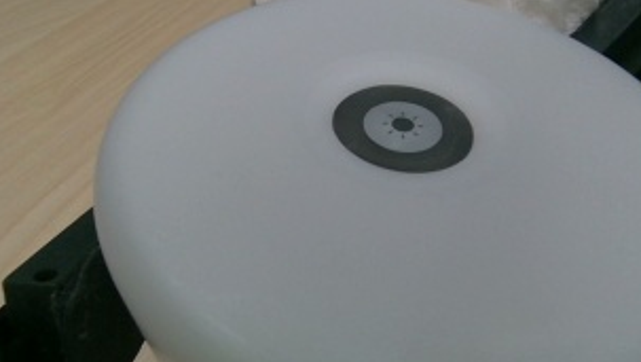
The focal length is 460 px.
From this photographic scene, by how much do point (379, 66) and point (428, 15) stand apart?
18 millimetres

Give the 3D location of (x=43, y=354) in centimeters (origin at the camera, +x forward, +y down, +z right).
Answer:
(6.5, 2.4, -3.9)

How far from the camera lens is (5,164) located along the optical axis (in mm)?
229

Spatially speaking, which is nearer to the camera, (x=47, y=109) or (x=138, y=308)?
(x=138, y=308)

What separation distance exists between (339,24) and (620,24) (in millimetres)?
64

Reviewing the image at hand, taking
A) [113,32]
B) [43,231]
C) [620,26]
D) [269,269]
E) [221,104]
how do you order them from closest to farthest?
1. [269,269]
2. [221,104]
3. [620,26]
4. [43,231]
5. [113,32]

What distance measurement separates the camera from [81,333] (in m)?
0.07

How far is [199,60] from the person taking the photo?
2.62 inches

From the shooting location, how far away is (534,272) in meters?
0.04

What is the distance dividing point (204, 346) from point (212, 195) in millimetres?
16

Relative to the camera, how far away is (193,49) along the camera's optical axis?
2.68 inches

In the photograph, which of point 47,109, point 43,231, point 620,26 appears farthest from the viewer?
point 47,109

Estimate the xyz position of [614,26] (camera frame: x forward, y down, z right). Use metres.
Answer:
(0.095, -0.033, 0.062)

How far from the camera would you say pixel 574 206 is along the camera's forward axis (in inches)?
1.95

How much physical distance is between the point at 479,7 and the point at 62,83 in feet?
0.88

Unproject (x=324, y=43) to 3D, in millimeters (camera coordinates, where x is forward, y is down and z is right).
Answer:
(71, -21, 1)

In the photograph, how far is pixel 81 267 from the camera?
0.07m

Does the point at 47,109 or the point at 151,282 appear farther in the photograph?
the point at 47,109

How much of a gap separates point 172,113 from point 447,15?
1.90 inches

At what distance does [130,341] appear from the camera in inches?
3.10

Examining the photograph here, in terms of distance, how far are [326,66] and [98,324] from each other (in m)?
0.05

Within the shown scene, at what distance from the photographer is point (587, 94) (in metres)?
0.06

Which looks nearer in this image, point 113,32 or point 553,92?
point 553,92
